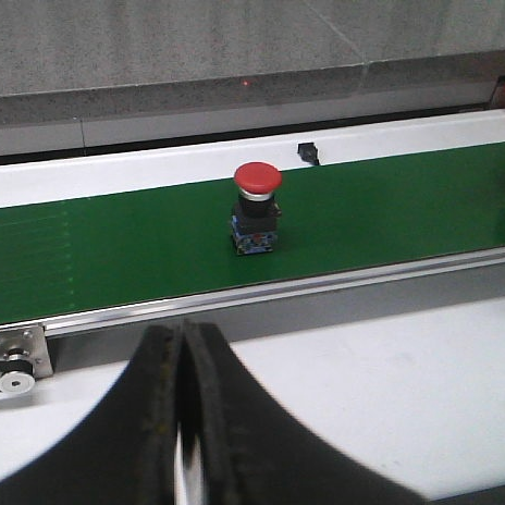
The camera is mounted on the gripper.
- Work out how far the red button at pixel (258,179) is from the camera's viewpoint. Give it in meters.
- 0.426 m
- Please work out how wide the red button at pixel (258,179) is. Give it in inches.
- 1.4 in
